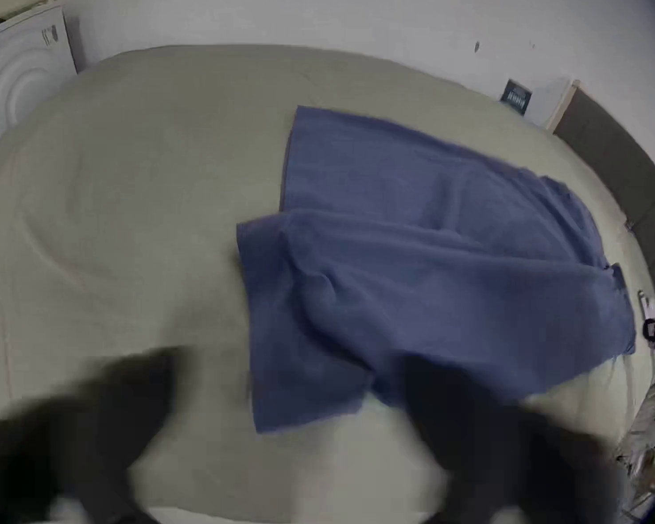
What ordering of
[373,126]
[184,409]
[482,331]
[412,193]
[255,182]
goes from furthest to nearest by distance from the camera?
1. [373,126]
2. [412,193]
3. [255,182]
4. [482,331]
5. [184,409]

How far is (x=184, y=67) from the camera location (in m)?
0.39

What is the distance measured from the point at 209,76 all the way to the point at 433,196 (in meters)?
0.45

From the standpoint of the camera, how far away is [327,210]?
20.8 centimetres

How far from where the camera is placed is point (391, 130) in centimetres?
31.2

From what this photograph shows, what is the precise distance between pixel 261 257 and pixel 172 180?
0.13 meters

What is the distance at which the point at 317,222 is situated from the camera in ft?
0.63

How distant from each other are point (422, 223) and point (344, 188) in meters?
0.08

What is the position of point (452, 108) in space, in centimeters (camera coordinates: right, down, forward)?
(31.0, -35.0, 47.8)

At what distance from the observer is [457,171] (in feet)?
0.96

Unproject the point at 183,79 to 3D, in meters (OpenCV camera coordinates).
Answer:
(-0.267, -0.351, 0.340)

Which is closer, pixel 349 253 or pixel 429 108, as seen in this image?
pixel 349 253

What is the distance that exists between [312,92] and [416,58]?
68.0 centimetres

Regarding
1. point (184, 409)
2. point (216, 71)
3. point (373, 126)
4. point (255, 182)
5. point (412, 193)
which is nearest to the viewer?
point (184, 409)

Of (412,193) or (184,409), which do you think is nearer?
(184,409)

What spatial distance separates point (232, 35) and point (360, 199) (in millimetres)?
873

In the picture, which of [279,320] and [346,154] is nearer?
[279,320]

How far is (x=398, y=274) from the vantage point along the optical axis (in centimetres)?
19.4

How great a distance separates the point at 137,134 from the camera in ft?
0.75

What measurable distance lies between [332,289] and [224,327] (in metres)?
0.07

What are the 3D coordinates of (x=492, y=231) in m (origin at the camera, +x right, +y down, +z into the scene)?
(0.185, -0.030, 0.243)

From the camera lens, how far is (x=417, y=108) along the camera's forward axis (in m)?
0.41

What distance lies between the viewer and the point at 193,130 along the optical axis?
0.25 m
